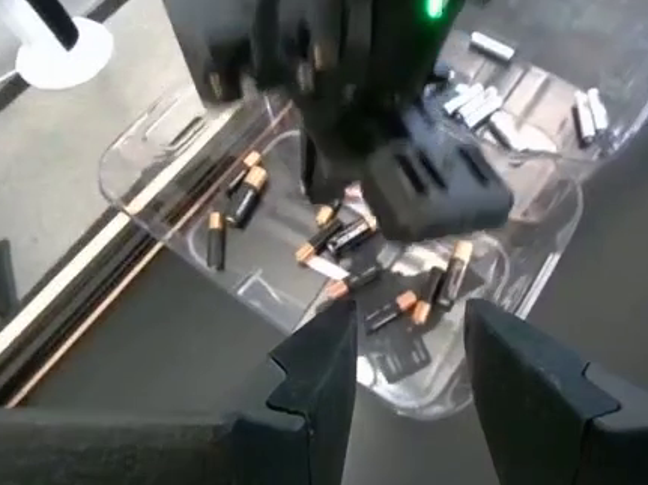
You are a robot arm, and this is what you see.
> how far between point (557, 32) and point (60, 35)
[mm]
Around 1718mm
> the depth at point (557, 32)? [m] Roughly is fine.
Around 0.44m
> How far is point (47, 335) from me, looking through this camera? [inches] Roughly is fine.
Around 14in
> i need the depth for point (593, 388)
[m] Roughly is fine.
Around 0.06m
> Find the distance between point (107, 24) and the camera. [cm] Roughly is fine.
Around 182cm
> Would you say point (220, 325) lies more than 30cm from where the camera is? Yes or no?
Yes
